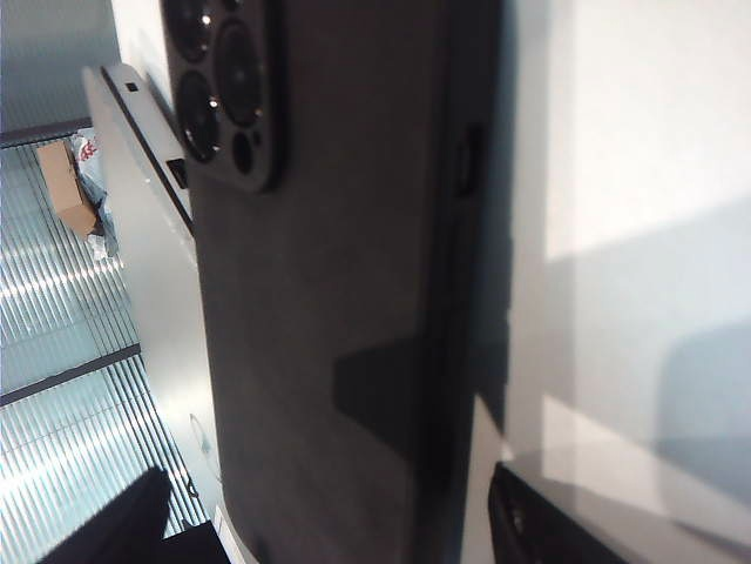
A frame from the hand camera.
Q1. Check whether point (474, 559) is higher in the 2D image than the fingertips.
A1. No.

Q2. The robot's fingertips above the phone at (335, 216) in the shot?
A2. No.

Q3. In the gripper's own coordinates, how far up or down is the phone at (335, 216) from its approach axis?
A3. Up 4 cm.

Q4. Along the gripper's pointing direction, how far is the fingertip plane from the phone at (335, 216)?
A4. 2 cm.

